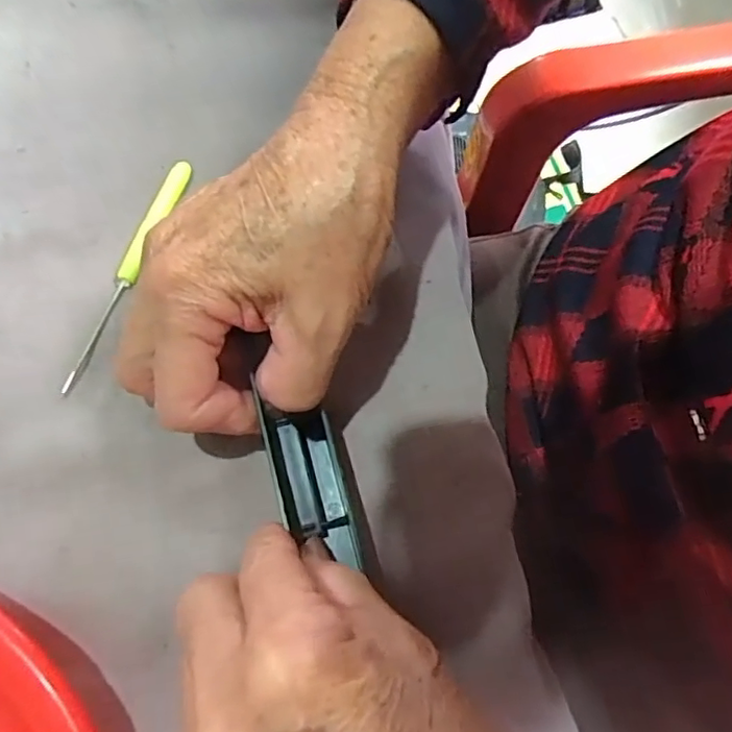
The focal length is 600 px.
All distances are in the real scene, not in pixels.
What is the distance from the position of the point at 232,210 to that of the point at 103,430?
0.110 metres

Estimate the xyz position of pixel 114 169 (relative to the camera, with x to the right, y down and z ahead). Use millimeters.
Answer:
(-122, -95, 293)

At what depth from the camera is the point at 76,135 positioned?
0.297 m

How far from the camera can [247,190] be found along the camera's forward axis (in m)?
0.189

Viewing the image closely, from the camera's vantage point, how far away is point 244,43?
312 millimetres

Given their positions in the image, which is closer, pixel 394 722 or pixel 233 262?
pixel 394 722

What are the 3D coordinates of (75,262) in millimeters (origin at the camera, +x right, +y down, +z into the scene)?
(-129, -46, 270)

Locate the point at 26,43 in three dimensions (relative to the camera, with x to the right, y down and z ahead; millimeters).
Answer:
(-175, -166, 312)

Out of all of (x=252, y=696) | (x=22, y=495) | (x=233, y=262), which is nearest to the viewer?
(x=252, y=696)

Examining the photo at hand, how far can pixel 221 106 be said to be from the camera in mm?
309

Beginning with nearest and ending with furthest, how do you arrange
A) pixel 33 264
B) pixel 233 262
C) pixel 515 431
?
1. pixel 233 262
2. pixel 33 264
3. pixel 515 431

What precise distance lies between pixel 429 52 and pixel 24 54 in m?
0.233

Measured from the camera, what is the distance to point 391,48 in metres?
0.192

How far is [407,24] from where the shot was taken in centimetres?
19.4

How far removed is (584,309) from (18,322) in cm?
26.8

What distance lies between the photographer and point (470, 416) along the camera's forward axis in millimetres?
245

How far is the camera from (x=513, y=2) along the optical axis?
0.220 m

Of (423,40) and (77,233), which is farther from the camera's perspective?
(77,233)

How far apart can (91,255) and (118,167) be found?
0.051 m

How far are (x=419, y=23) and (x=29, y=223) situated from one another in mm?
189

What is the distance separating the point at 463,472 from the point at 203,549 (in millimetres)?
104

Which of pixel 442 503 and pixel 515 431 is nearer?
pixel 442 503

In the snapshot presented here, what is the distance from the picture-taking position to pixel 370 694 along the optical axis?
5.58 inches
